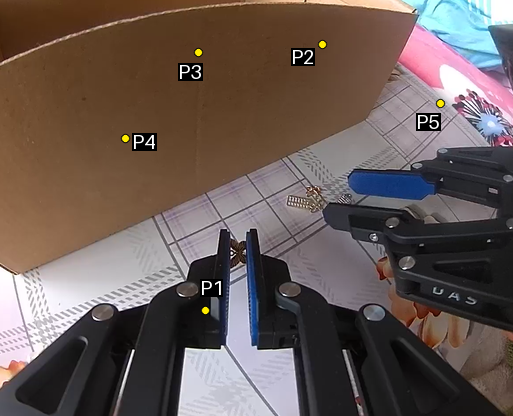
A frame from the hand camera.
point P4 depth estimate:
87 millimetres.
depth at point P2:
104 millimetres.
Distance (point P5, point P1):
318 millimetres.
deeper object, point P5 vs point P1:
Point P5.
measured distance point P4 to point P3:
40 millimetres.
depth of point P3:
74 millimetres.
